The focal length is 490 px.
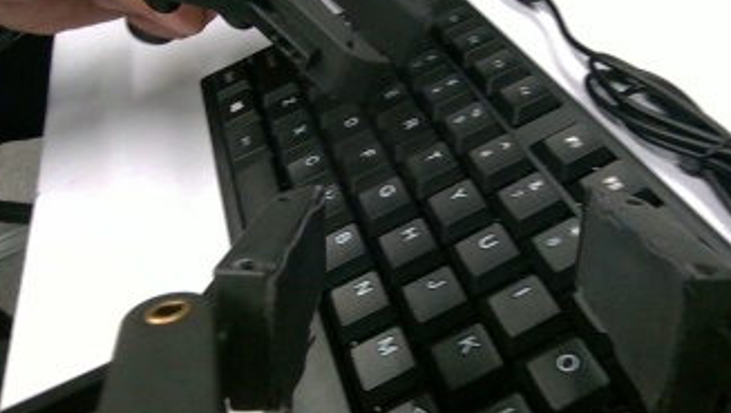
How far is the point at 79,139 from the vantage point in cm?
25.9

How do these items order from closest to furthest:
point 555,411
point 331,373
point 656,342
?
point 656,342
point 555,411
point 331,373

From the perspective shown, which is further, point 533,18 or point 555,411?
point 533,18

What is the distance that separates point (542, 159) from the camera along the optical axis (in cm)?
15.1

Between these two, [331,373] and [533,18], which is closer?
[331,373]

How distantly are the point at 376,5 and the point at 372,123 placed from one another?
0.141 ft

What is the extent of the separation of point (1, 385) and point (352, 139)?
8.24 inches

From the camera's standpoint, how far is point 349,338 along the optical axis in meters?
0.135

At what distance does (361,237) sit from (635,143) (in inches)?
4.07

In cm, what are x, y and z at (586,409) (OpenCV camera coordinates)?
(5.0, 4.5, 10.7)

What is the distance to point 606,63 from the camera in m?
0.174

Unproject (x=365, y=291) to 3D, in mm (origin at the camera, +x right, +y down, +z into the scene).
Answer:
(0, 24, 140)

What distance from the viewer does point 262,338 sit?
0.068m

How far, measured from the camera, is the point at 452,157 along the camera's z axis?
158mm

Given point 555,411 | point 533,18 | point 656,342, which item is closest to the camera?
point 656,342

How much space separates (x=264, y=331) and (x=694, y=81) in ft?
0.614

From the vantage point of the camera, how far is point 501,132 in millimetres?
162

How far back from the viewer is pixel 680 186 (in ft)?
0.496

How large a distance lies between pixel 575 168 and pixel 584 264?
2.34 inches

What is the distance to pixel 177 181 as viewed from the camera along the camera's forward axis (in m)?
0.219

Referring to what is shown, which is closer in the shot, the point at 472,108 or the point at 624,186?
the point at 624,186

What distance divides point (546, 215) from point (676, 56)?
107 mm

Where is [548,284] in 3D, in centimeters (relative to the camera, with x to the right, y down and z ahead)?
(4.9, 2.1, 12.8)
